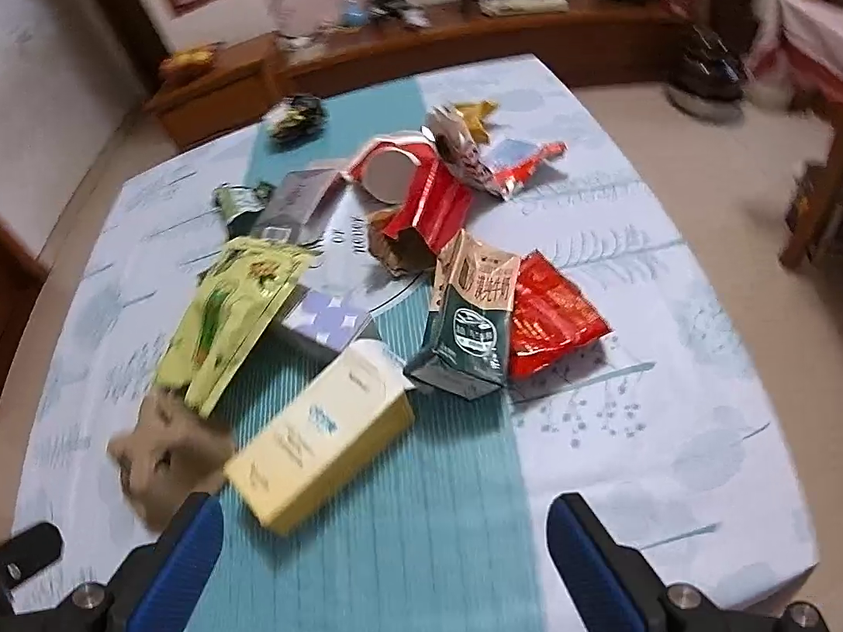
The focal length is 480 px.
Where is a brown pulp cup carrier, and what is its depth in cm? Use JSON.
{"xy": [167, 453], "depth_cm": 29.8}
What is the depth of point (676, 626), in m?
0.066
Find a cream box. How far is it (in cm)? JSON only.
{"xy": [324, 433], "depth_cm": 27.1}
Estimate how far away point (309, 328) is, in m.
0.323
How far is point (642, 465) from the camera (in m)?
0.251
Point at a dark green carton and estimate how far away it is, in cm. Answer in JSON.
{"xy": [473, 320], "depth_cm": 28.9}
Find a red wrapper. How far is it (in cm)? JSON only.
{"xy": [554, 316], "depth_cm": 30.0}
